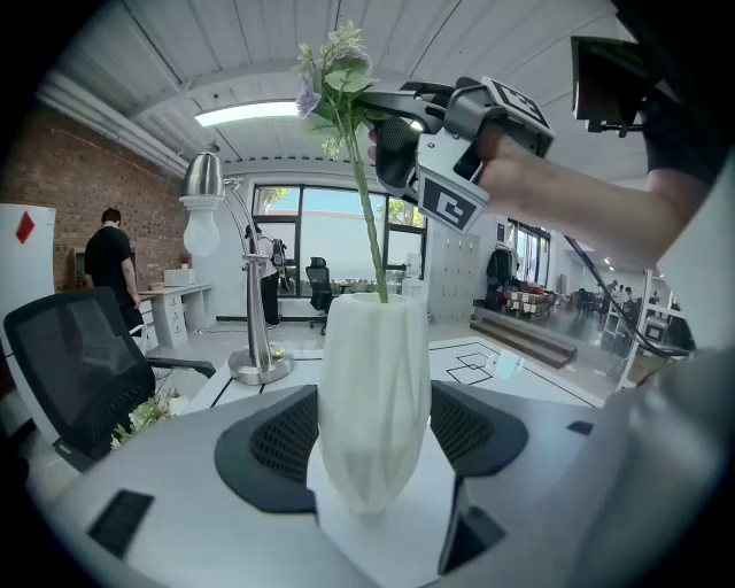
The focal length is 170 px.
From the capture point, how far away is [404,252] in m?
3.600

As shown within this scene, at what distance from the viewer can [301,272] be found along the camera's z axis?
3.165m

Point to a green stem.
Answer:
(368, 219)

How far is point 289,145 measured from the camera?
2.026 m

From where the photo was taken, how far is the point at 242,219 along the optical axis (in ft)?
8.362

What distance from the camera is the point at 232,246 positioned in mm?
2583

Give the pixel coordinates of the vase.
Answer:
(373, 396)

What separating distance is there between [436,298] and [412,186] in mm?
3318

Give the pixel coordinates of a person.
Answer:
[113, 258]

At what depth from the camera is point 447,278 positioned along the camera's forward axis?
10.297 feet

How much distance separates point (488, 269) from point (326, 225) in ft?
12.469

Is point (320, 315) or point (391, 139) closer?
point (391, 139)

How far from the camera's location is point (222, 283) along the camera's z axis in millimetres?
2613

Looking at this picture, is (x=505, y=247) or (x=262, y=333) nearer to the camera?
(x=262, y=333)

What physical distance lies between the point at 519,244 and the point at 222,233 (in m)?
7.184

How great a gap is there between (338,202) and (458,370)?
11.484 ft

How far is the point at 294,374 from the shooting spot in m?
0.347

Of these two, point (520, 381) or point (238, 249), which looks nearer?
point (520, 381)

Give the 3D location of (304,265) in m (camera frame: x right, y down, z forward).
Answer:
(-1.278, -0.599, 3.160)

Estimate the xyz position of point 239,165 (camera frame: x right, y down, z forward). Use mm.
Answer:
(-2366, -2354, 2196)
